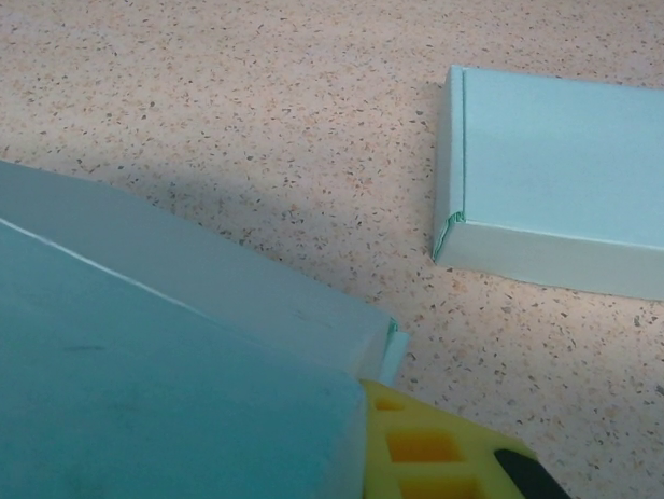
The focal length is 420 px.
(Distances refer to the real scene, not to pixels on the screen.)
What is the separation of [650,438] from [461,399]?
79mm

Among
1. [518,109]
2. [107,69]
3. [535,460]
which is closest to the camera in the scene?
[535,460]

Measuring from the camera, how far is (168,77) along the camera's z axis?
28.0cm

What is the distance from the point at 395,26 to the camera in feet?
1.02

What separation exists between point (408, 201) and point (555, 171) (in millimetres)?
74

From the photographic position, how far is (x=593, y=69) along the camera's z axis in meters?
0.29

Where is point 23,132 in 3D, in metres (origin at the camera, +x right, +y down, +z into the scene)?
(-0.188, -0.071, 0.255)

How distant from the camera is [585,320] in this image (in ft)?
0.66

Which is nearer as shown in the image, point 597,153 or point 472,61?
point 597,153

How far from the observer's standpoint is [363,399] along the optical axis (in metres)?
0.08

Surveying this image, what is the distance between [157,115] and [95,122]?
0.125 ft

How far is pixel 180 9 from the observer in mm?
318

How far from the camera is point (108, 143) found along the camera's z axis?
0.823ft

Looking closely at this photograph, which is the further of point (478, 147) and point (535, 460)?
point (478, 147)

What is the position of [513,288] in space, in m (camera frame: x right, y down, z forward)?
(0.090, 0.019, 0.208)

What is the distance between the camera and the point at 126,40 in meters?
0.30

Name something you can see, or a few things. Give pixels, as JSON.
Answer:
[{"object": "box panel", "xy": [150, 397]}]

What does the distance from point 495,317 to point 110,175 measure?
22.1 cm
